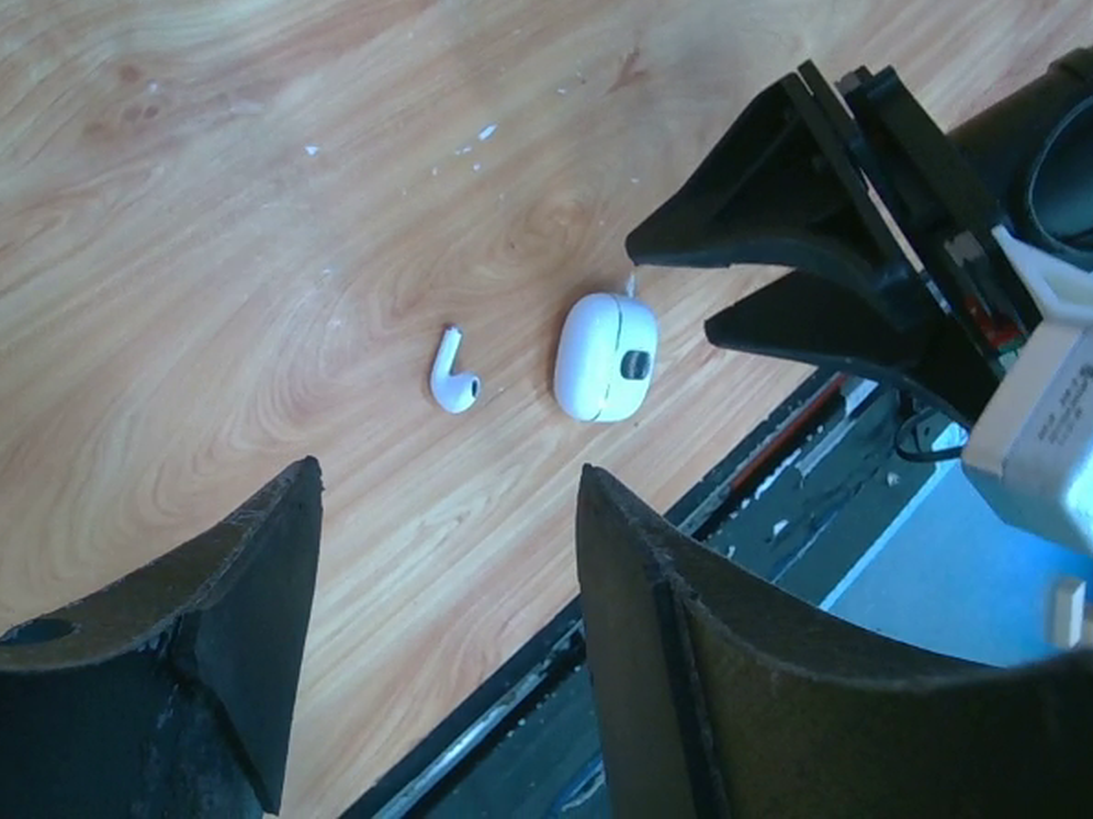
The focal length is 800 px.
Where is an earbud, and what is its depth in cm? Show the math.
Location: (454, 388)
Edge pixels: (440, 346), (464, 408)
Size in pixels = sqrt((464 - 440)^2 + (408 - 346)^2) = 66 px
True size: about 2.5 cm
Distance from the camera = focal length * true size / size in pixels = 800 * 2.5 / 66 = 30.3 cm
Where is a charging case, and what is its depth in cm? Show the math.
Location: (605, 360)
Edge pixels: (598, 420), (614, 295)
Size in pixels = sqrt((614 - 598)^2 + (420 - 295)^2) = 126 px
True size: about 5.2 cm
Distance from the camera = focal length * true size / size in pixels = 800 * 5.2 / 126 = 33.0 cm
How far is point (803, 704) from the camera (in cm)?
5.4
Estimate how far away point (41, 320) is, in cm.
22.6
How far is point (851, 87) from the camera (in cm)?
24.7
